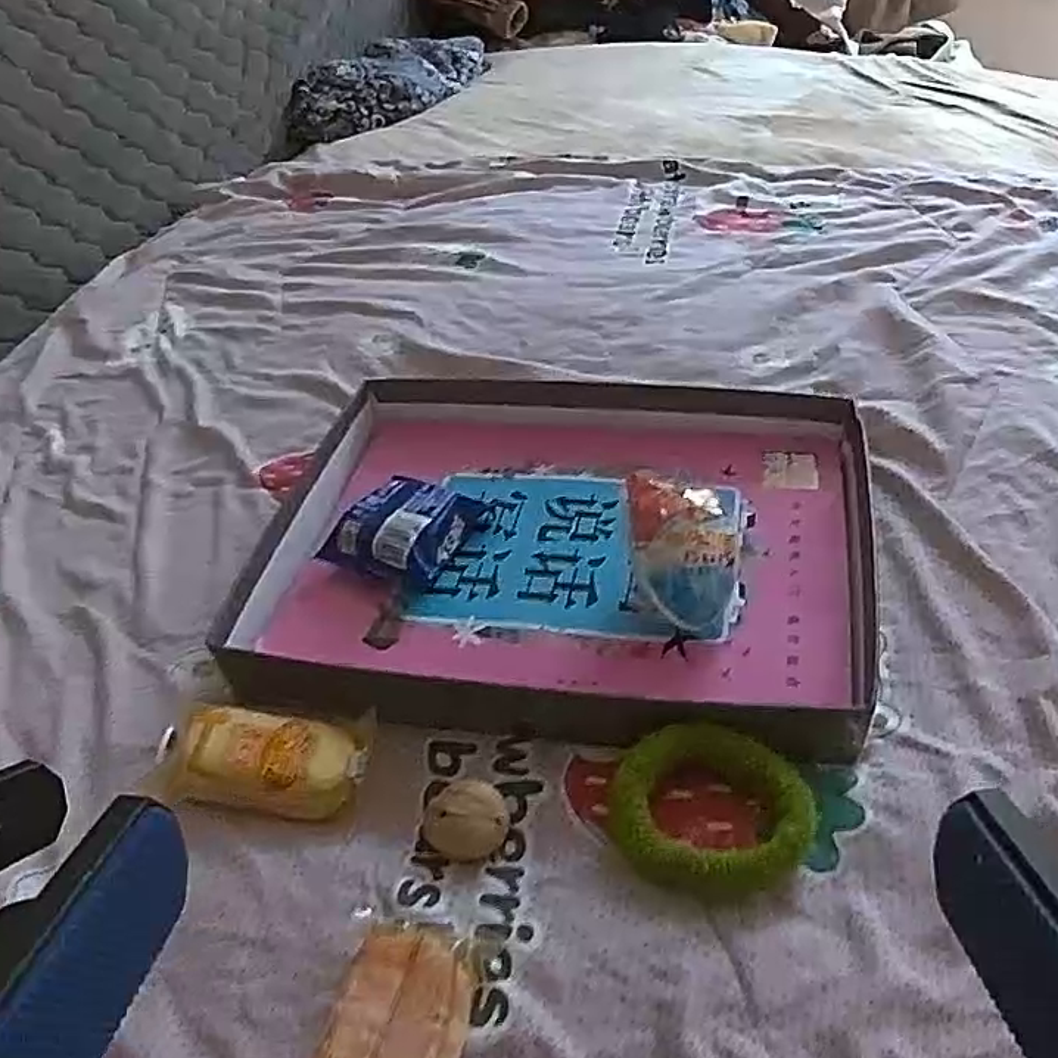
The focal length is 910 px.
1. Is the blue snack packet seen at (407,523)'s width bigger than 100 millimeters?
no
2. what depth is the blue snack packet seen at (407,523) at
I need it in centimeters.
46.2
